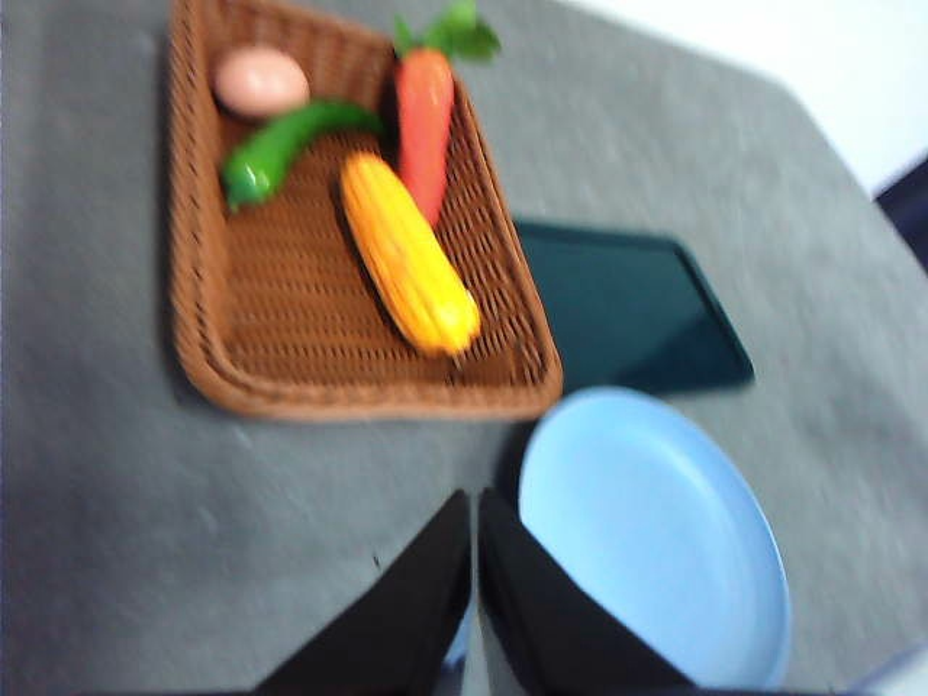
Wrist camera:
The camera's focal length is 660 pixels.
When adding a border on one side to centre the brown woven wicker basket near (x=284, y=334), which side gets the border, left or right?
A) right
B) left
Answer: B
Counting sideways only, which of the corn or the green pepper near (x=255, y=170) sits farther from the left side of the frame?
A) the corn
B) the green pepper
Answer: A
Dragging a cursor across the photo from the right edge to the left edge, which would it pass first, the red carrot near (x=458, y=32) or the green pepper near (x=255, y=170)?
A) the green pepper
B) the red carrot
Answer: B
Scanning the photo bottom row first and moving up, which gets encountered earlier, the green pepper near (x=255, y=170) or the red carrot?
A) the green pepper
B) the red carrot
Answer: A
